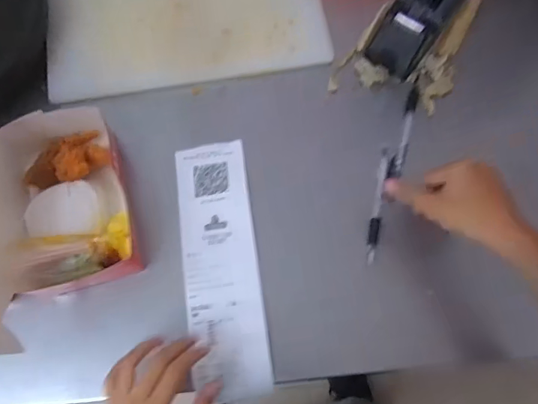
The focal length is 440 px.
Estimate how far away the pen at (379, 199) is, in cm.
48.5
